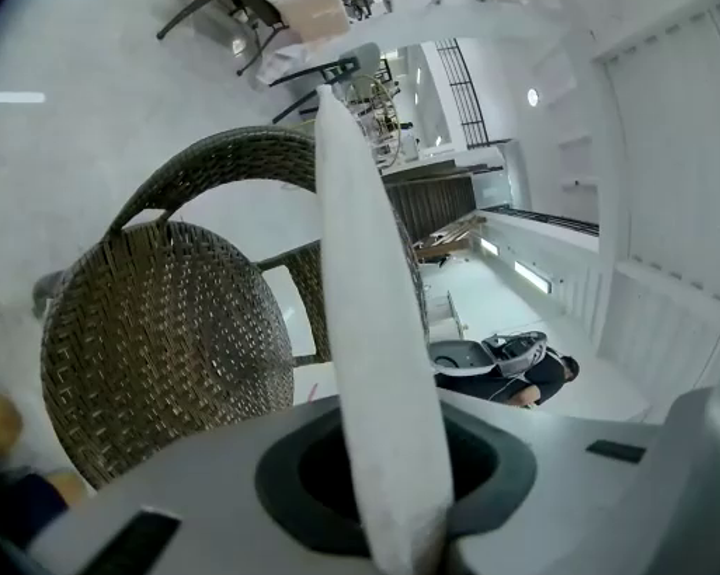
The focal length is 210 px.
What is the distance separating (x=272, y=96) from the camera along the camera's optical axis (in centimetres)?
101.9

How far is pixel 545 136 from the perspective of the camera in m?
3.561

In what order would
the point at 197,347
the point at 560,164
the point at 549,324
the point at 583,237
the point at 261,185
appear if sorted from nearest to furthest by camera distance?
the point at 197,347 < the point at 261,185 < the point at 583,237 < the point at 549,324 < the point at 560,164

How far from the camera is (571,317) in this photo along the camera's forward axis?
2.062 meters

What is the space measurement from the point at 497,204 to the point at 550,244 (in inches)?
146.37

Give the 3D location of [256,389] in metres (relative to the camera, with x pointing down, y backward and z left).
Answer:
(0.159, -0.307, 0.165)

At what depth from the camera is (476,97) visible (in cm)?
394.7

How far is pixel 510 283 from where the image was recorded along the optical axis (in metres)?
3.370

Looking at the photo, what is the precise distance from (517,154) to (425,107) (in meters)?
3.050

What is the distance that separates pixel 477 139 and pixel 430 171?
12.600ft

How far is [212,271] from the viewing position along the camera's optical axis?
0.277 metres

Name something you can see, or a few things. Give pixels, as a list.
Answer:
- wicker chair (167,342)

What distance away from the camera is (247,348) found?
0.315m

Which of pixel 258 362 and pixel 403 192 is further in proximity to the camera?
pixel 403 192

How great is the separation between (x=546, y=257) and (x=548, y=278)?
410 millimetres

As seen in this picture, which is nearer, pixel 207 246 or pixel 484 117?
pixel 207 246

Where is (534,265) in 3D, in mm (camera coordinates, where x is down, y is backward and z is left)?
(-355, -2910, -2962)

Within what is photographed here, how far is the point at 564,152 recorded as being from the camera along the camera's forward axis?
326.8 centimetres
